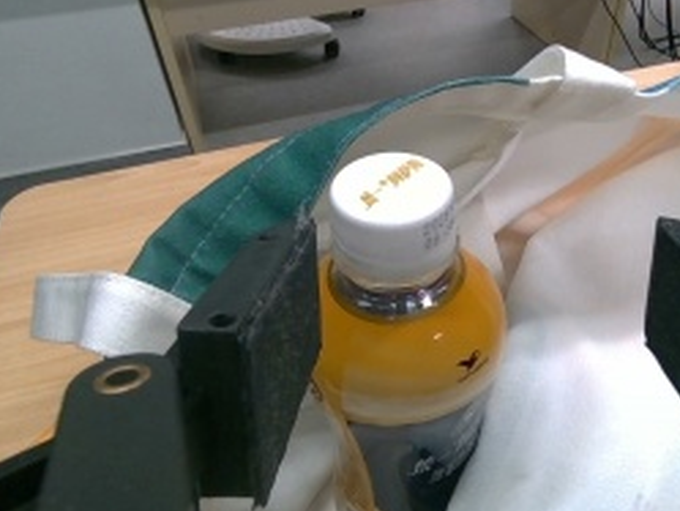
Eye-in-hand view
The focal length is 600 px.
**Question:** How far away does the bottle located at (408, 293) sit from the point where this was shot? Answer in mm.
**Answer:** 144 millimetres

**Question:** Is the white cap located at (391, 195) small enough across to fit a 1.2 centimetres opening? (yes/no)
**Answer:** No

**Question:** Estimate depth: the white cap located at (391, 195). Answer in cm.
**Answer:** 13.6 centimetres

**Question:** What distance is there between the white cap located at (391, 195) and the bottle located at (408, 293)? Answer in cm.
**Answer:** 2.5 centimetres

